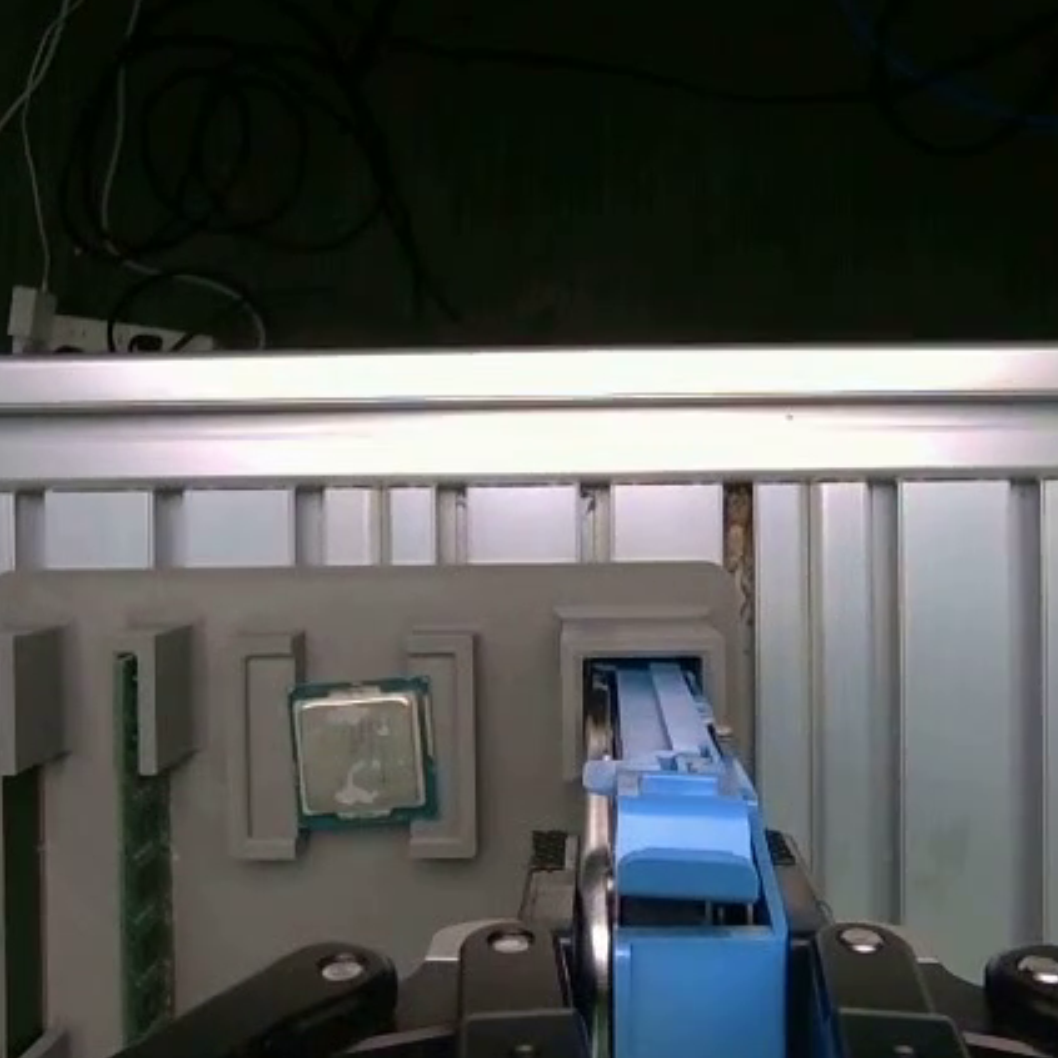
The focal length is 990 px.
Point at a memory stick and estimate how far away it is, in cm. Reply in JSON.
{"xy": [131, 879], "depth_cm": 24.6}
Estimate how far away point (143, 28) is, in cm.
113.2
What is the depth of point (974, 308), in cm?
112.1
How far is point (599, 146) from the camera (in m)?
1.120
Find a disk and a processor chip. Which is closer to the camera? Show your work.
Disk: pixel (681, 874), depth ≈ 12.0 cm
Processor chip: pixel (363, 751), depth ≈ 25.7 cm
Compare the depths: 12.0 < 25.7
Closer to the camera: disk
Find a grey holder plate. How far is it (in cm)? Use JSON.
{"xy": [496, 601], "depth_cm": 26.9}
